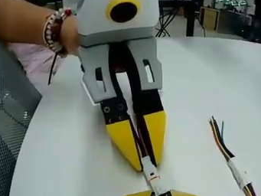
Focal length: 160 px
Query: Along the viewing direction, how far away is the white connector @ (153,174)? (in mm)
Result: approx. 131mm
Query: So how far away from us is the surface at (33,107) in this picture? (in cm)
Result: approx. 26.0cm
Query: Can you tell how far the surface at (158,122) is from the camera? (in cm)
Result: approx. 14.2cm
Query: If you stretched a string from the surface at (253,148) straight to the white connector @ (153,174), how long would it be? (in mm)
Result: approx. 122mm
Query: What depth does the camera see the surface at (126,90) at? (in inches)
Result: approx. 10.3in
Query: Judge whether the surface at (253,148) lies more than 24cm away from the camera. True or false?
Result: false
